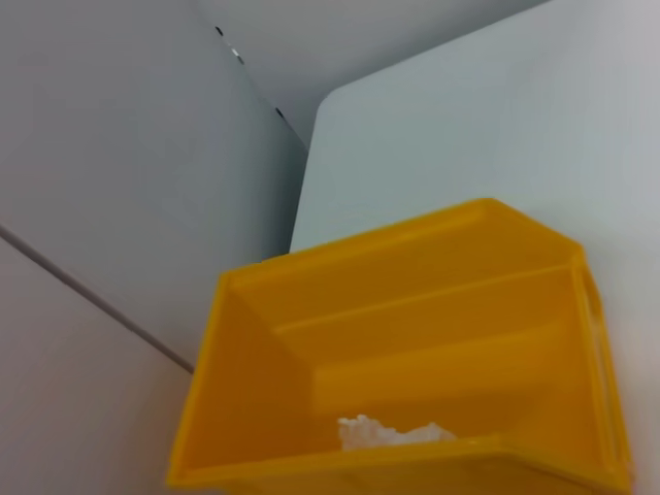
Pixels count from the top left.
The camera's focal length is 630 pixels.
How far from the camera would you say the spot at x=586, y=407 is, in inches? It's 13.2 inches away.
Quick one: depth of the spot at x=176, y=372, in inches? That's 17.3 inches.
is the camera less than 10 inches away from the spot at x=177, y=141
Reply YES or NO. NO
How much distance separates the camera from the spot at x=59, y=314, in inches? 14.5 inches, roughly.
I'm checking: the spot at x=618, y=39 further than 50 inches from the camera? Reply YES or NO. NO
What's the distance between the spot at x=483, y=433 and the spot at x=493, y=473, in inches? Around 4.4 inches, point to point.
